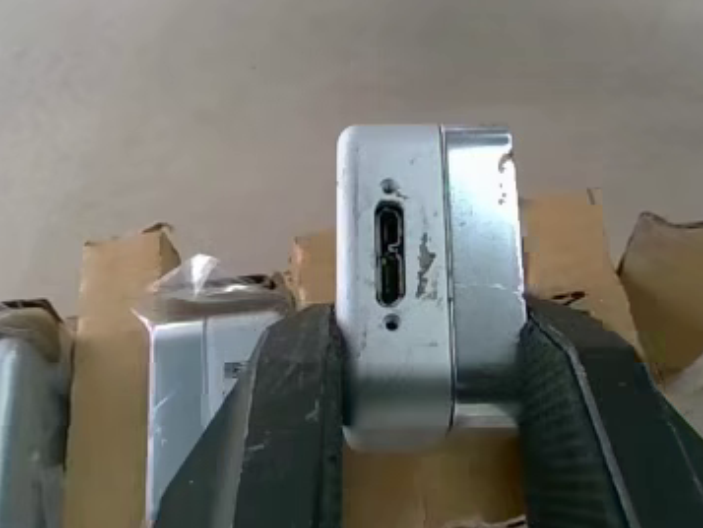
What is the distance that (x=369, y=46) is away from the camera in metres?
0.231

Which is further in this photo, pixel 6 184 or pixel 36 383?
pixel 6 184

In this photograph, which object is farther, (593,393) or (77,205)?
(77,205)

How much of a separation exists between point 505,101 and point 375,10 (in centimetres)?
5.4

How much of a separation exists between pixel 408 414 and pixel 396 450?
1.2 centimetres

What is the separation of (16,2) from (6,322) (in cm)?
15.4

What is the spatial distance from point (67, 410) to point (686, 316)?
4.58 inches

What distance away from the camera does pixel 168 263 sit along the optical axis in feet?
0.518

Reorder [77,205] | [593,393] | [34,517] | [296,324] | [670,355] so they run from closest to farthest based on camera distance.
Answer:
[593,393]
[296,324]
[34,517]
[670,355]
[77,205]

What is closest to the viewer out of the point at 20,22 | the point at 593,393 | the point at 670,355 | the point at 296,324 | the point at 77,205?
the point at 593,393

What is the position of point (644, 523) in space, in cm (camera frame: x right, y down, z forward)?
(2.3, 2.0, 6.0)

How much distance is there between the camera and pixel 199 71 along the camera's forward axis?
9.03 inches

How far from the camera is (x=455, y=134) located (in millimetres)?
96

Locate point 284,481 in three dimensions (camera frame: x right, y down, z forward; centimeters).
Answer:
(-0.6, 1.8, 6.4)

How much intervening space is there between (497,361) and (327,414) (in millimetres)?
25

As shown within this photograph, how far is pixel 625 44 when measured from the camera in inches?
8.88

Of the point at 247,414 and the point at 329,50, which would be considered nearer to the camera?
the point at 247,414

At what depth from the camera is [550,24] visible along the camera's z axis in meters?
0.232

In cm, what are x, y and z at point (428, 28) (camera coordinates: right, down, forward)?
(2.3, -7.0, 23.4)

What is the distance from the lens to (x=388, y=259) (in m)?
0.093

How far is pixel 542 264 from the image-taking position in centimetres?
14.6

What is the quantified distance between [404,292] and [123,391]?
7.2 centimetres

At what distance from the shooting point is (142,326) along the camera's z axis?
148 mm
